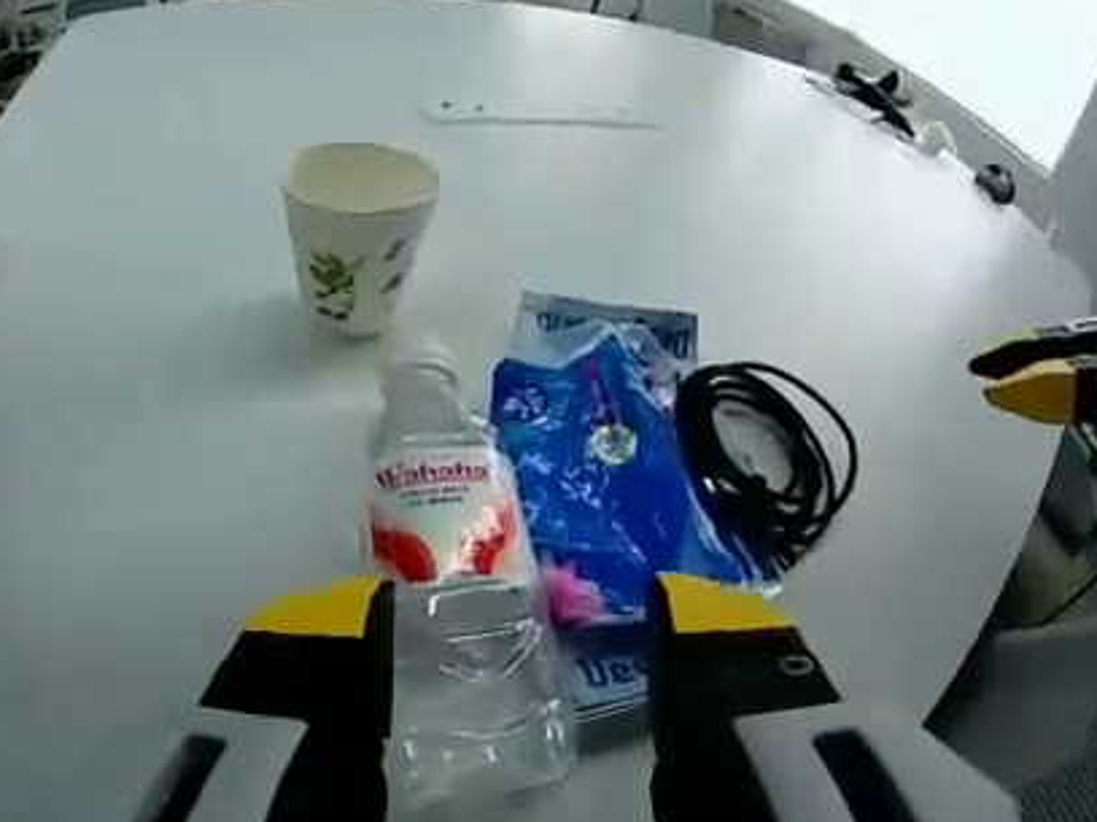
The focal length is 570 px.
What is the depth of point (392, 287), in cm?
26.5
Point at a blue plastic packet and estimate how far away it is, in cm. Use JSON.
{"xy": [615, 513], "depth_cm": 21.6}
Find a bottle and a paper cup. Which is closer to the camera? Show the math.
Bottle: pixel (483, 726), depth ≈ 13.9 cm
Paper cup: pixel (375, 243), depth ≈ 23.7 cm
Comparison: 13.9 < 23.7
Closer: bottle
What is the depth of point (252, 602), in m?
0.174
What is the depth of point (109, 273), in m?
0.267
